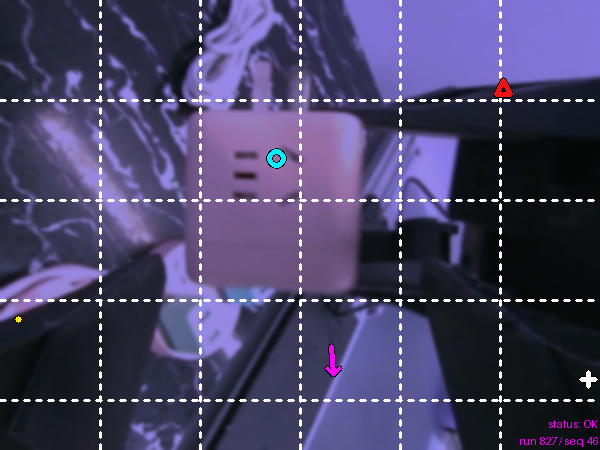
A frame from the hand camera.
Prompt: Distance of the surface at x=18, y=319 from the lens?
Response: Approximately 8.9 centimetres

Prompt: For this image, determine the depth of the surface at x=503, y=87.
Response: Approximately 17.9 centimetres

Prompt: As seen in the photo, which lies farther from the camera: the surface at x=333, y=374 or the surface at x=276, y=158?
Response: The surface at x=333, y=374

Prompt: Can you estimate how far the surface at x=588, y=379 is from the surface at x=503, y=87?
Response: Approximately 14.2 centimetres

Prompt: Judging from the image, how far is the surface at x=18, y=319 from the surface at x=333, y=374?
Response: Approximately 54.5 centimetres

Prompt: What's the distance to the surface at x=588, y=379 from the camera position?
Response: Approximately 6.6 centimetres

